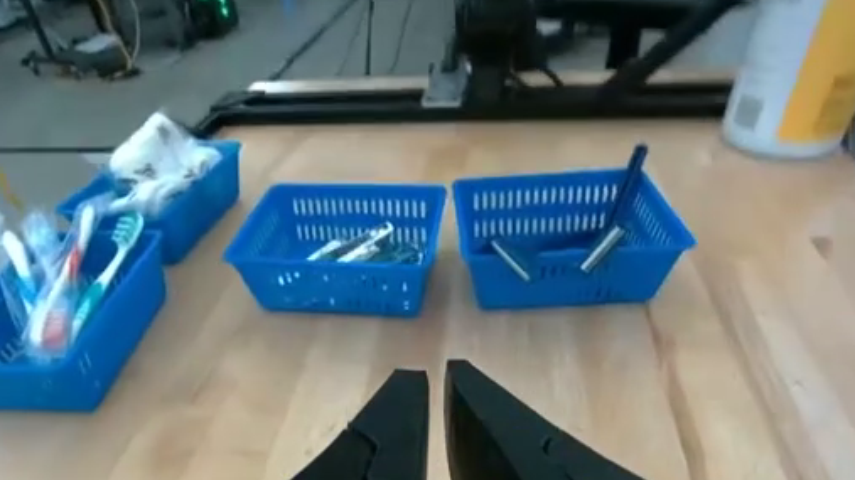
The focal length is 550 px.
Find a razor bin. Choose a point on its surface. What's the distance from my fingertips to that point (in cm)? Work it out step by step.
Where the fingertips would meet: pixel (429, 378), depth ≈ 11.0 cm
Razor bin: pixel (575, 270), depth ≈ 36.5 cm
Forward = object depth − fingertip depth = 36.5 − 11.0 = 25.5 cm
Right of the fingertips ≈ 12.2 cm
Down from the fingertips ≈ -2.8 cm
Straight-line distance = √(forward² + right² + down²) = √(25.5² + 12.2² + (-2.8)²) = 28.4 cm
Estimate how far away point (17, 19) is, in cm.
491.9
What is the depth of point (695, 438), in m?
0.30
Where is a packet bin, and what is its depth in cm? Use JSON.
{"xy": [209, 187], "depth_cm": 51.6}
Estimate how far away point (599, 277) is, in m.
0.37
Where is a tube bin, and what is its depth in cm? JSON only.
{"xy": [324, 287], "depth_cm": 39.5}
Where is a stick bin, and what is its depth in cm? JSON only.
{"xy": [21, 371], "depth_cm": 32.8}
